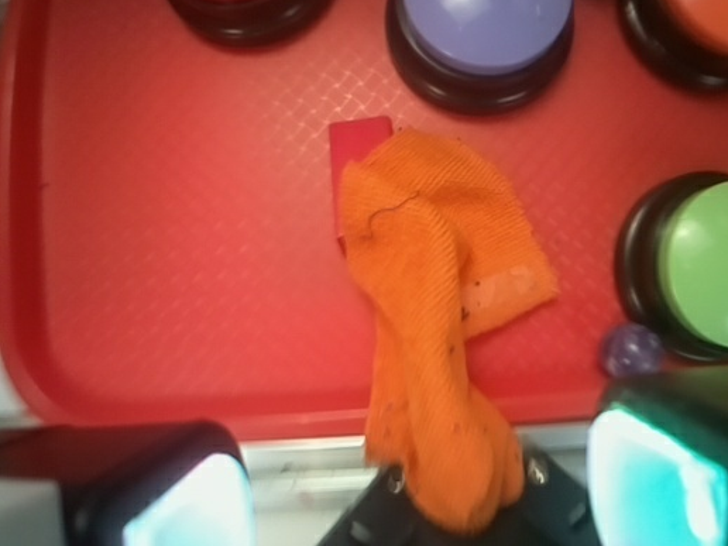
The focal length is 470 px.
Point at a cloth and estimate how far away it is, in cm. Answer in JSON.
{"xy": [447, 261], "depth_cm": 18.9}
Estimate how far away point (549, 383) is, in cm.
21.9
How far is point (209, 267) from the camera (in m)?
0.225
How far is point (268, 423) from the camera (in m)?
0.215
